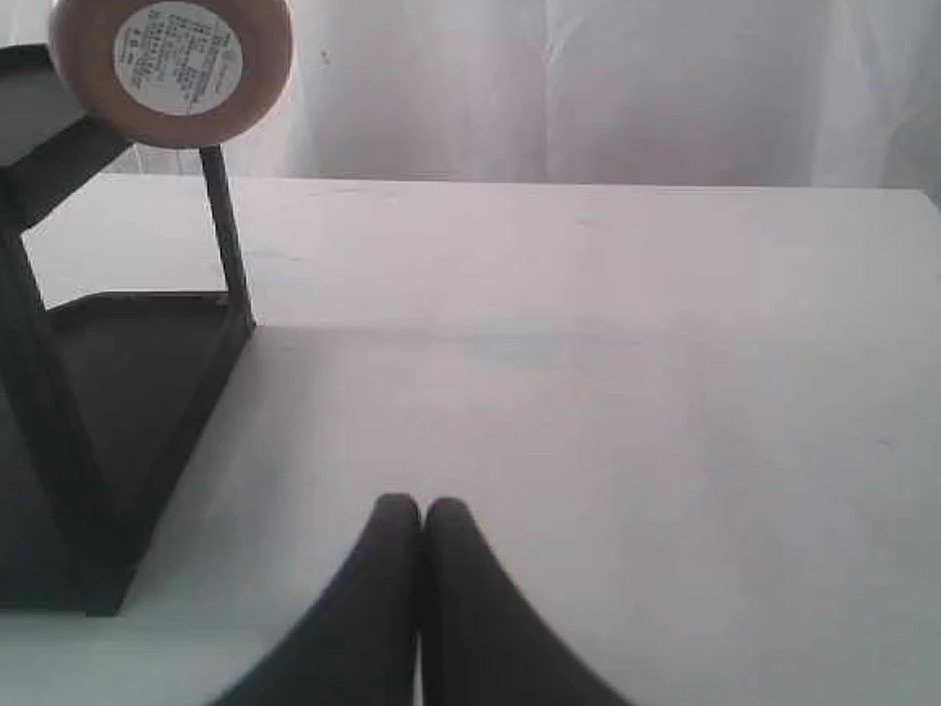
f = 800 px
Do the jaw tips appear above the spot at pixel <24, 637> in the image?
Yes.
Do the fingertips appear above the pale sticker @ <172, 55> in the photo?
No.
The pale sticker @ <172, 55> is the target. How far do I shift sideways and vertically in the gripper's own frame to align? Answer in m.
The gripper should go 0.086 metres to the left and 0.068 metres up.
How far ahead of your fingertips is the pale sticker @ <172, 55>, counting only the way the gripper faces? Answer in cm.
Around 20.4 centimetres forward.
